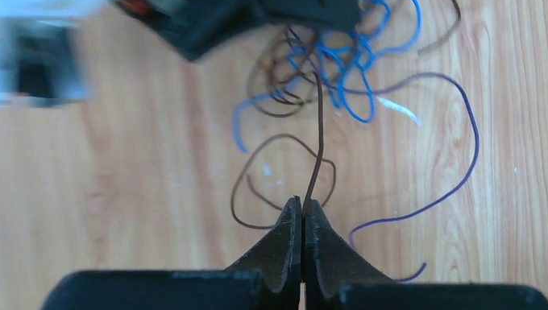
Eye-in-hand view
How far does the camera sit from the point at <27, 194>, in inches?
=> Somewhere near 13.3 in.
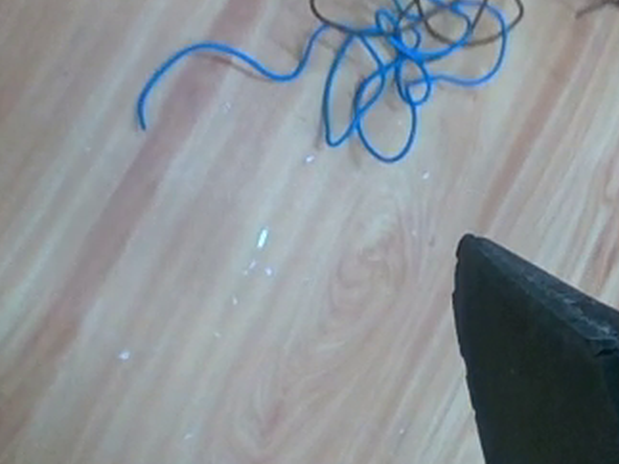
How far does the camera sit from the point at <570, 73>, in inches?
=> Somewhere near 15.5 in.
